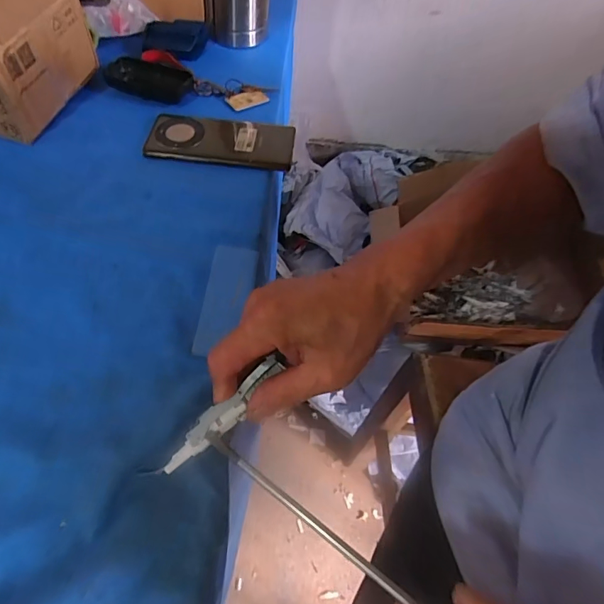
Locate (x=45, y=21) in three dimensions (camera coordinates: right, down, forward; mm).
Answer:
(-267, -293, 400)

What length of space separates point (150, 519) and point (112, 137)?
0.41m

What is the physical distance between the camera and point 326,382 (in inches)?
11.14

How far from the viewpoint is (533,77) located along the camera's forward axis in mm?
907

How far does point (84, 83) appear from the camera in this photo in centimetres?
49.1

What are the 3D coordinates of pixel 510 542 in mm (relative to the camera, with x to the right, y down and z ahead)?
(135, 158, 325)

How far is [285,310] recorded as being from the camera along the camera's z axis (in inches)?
10.81

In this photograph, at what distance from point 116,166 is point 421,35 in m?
0.68

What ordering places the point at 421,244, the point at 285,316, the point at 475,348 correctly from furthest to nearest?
the point at 475,348 > the point at 421,244 > the point at 285,316

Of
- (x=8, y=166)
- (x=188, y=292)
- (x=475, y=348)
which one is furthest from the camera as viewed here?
(x=475, y=348)

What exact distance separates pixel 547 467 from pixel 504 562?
2.77 inches

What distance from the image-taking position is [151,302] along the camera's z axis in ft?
1.19

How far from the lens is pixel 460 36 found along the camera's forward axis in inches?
32.99

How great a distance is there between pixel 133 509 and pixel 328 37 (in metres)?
0.88

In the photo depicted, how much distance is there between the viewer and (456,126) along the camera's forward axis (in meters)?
0.99

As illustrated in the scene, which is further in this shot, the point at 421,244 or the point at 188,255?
the point at 188,255

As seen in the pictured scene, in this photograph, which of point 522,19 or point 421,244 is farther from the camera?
point 522,19

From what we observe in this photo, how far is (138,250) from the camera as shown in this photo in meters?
0.39

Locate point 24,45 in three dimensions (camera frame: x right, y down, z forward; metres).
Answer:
(-0.287, -0.266, 0.394)

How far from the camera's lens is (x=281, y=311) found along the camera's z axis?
274 millimetres

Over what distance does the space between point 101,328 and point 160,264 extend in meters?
0.08

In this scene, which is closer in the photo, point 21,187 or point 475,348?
point 21,187

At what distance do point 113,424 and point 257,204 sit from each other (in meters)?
0.25
